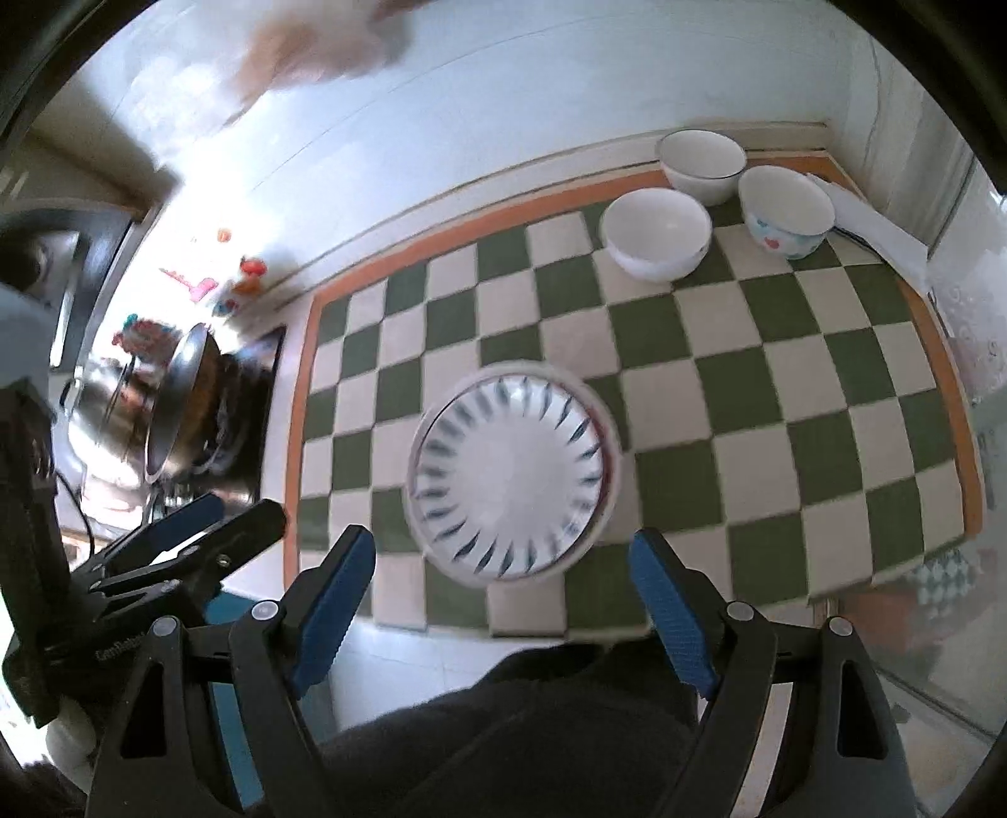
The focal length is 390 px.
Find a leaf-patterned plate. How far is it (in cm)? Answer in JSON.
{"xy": [508, 489], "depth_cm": 37.0}
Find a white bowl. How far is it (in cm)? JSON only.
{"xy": [655, 231], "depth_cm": 39.3}
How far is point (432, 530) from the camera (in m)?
0.368
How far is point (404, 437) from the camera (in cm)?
46.3
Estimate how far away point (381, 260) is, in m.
0.588
